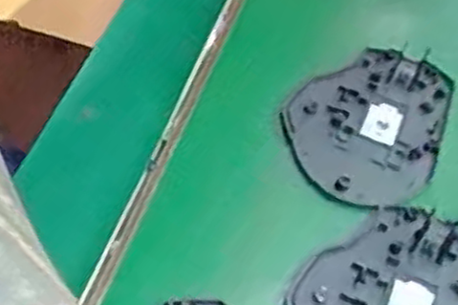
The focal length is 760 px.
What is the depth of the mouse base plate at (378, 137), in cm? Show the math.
Edge pixels: (280, 114), (448, 114)
True size: about 8.3 cm
Size in the image = 448 - 280 = 168 px
Distance from the camera = focal length * true size / size in the image = 760 * 8.3 / 168 = 37.5 cm
